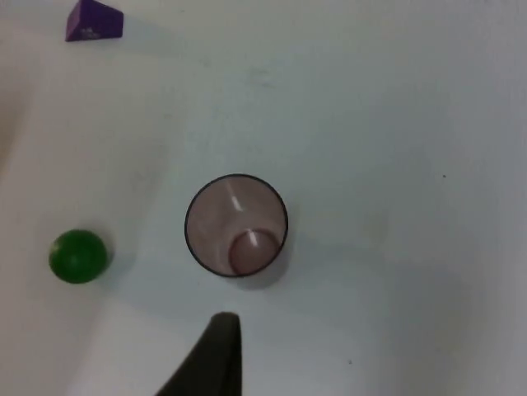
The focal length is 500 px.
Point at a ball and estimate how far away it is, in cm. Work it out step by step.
Pixel: (78, 256)
Endpoints: (65, 232), (90, 280)
Span in pixels = sqrt((90 - 65)^2 + (280 - 232)^2) = 54 px
True span: about 4.4 cm
Distance = focal length * true span / span in pixels = 500 * 4.4 / 54 = 40.7 cm
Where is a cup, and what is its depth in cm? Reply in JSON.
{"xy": [236, 225], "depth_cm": 41.7}
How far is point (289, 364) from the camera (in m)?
0.391
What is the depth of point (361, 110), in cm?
45.1
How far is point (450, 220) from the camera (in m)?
0.412
